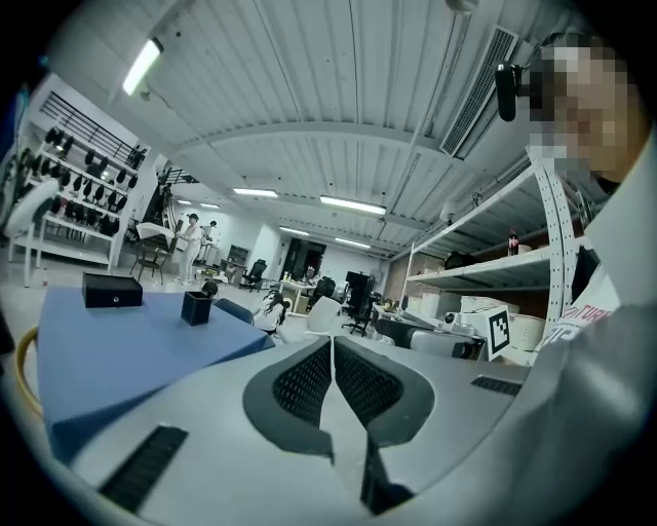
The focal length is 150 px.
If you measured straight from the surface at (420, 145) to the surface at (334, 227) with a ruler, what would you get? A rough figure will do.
363 centimetres
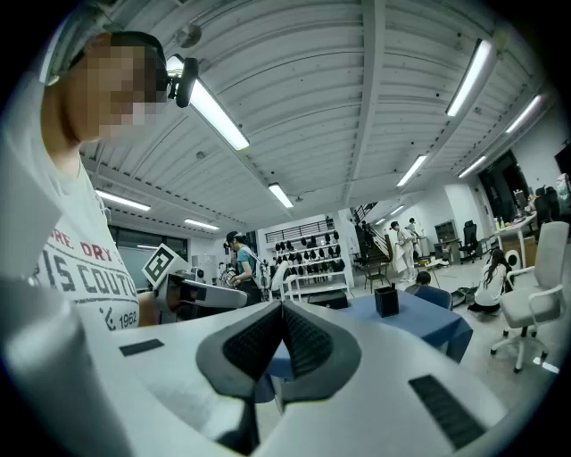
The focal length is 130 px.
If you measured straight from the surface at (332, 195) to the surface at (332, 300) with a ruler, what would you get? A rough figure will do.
363 centimetres
